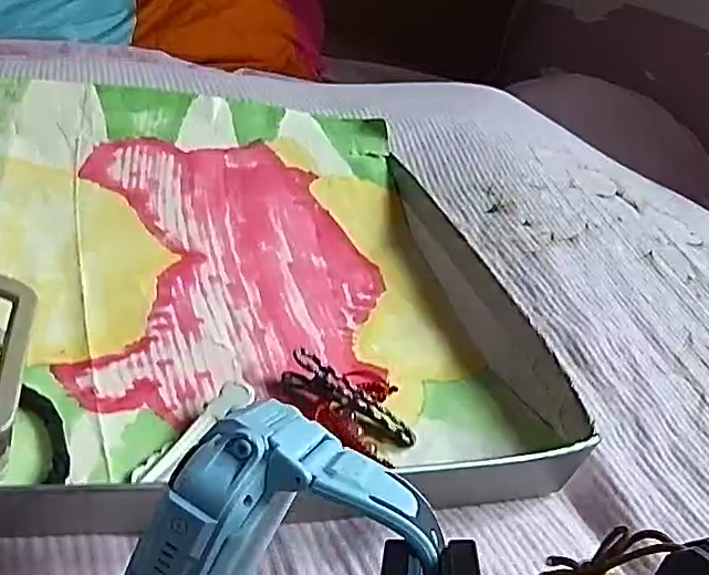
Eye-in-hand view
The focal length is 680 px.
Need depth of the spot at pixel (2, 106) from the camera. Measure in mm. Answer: Its depth is about 312 millimeters.
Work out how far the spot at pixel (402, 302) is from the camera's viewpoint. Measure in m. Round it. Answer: Its depth is about 0.33 meters.
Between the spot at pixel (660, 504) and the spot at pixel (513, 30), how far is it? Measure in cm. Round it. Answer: About 171 centimeters, straight-line.
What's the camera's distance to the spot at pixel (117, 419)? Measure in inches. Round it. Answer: I'd say 8 inches.
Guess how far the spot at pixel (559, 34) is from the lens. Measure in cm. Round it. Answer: Close to 159 centimeters.
